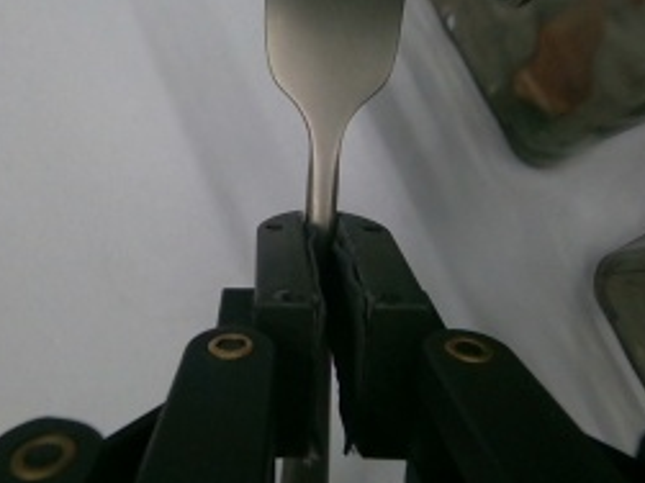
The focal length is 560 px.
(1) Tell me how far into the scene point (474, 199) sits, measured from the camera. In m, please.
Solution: approx. 0.155 m
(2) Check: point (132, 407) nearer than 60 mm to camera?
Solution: no
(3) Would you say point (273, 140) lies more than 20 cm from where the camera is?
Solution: no
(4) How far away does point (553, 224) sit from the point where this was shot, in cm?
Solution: approx. 15.6 cm
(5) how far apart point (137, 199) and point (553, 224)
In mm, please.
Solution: approx. 112 mm
